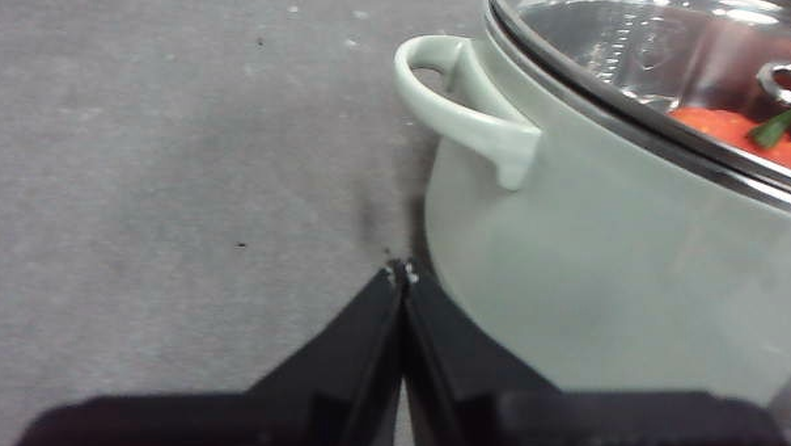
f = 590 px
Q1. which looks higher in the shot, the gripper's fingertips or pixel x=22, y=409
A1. the gripper's fingertips

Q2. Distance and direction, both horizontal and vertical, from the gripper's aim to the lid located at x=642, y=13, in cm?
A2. 13 right / 3 up

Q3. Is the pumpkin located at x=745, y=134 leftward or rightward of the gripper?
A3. right

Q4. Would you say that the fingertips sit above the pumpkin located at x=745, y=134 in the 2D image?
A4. no

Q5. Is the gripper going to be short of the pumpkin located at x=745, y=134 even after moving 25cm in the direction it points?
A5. no

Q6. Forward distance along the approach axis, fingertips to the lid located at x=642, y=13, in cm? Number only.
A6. 22

